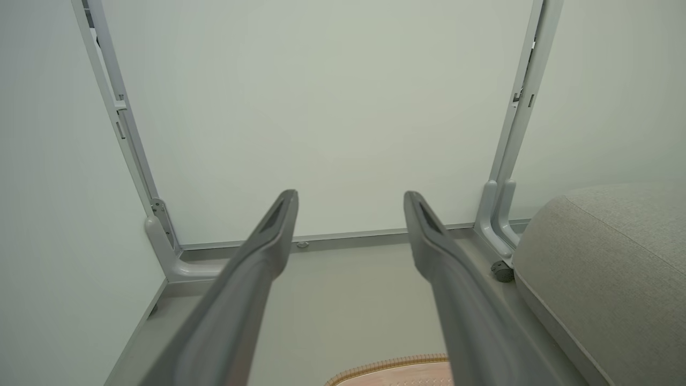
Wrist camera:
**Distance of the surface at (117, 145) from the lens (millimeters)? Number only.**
469

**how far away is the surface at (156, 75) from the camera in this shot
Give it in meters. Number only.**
0.533

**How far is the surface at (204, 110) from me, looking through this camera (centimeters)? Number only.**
58.0

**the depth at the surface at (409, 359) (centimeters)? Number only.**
39.9

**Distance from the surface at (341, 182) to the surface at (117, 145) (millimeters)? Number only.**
484

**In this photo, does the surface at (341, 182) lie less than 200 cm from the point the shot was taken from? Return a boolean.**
true

